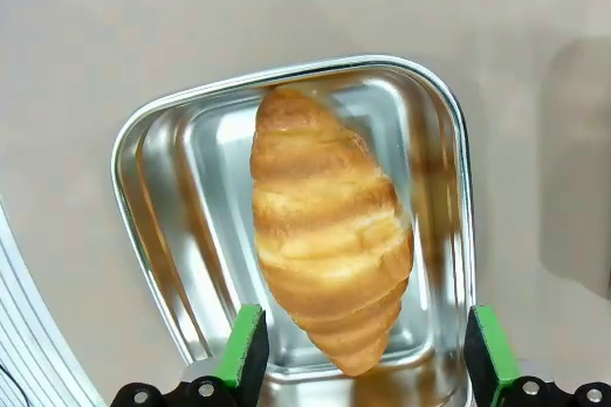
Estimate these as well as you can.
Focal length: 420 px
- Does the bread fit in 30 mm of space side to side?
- no
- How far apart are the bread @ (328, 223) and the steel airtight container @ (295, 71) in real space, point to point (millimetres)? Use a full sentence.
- distance from the bread to the steel airtight container is roughly 60 mm
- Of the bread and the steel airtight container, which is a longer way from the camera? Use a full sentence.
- Of the pair the bread and the steel airtight container, the one farther out is the bread.
